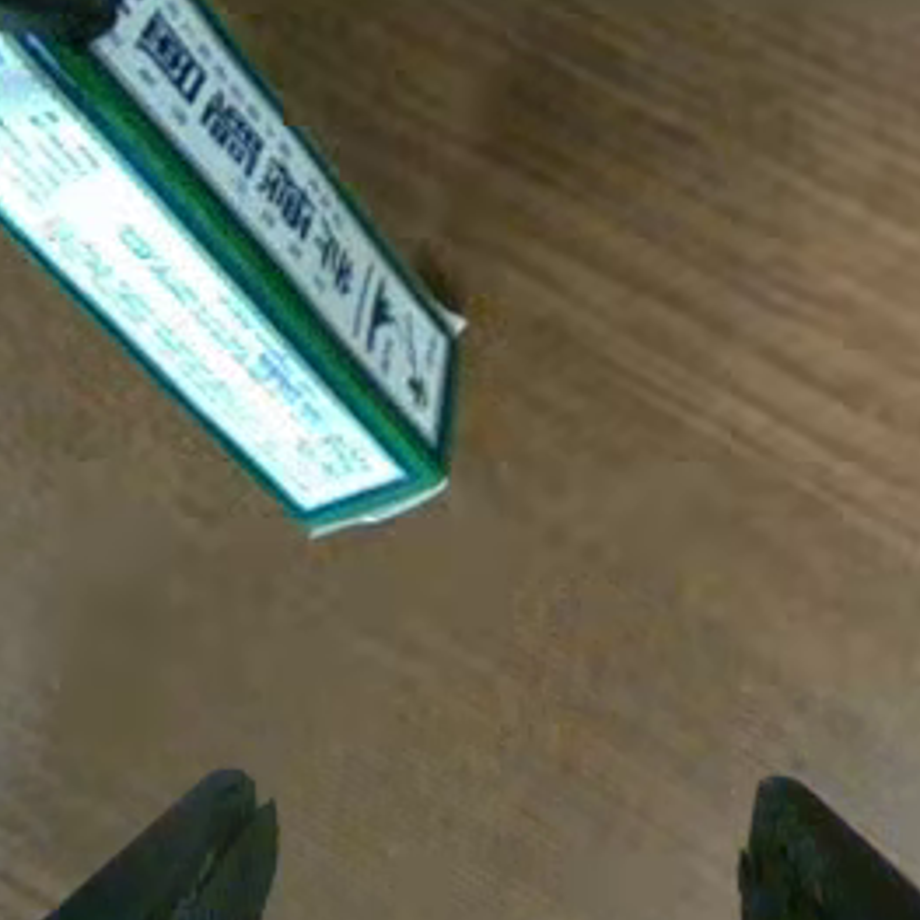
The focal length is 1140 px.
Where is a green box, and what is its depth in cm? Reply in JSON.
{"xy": [124, 145], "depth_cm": 12.5}
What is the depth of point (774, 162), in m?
0.18
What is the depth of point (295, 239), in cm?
14.7
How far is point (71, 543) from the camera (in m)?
0.20
